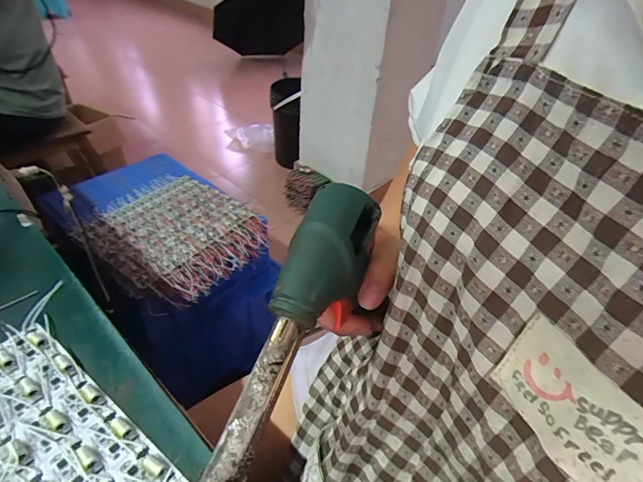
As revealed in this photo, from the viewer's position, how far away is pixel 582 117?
15.1 centimetres

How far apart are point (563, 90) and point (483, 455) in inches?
6.71

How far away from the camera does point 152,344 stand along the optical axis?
2.652 feet

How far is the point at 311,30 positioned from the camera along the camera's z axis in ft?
4.662

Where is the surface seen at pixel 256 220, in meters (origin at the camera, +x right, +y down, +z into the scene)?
(-0.150, -0.048, 0.858)

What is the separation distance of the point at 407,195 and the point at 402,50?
123.5cm

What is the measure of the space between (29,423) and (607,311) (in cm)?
31.3

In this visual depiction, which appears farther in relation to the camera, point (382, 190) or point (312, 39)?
point (382, 190)

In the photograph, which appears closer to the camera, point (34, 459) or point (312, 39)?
point (34, 459)

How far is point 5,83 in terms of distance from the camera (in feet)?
3.315

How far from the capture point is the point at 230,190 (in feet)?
7.353

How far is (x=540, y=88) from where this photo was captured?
169 millimetres

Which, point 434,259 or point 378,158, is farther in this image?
point 378,158

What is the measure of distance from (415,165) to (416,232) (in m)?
0.042

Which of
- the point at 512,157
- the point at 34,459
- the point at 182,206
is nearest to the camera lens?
the point at 512,157

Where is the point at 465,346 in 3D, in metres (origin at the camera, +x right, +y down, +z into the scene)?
(0.070, 0.052, 0.183)

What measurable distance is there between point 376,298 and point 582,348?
119 millimetres

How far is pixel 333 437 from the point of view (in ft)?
0.931

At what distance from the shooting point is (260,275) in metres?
1.016

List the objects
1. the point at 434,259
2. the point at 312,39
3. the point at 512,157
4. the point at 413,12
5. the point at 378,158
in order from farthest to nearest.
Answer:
the point at 378,158, the point at 312,39, the point at 413,12, the point at 434,259, the point at 512,157

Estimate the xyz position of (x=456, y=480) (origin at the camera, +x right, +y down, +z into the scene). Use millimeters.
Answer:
(76, 135, 210)

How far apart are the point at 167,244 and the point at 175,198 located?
183mm

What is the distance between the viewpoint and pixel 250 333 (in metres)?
0.935
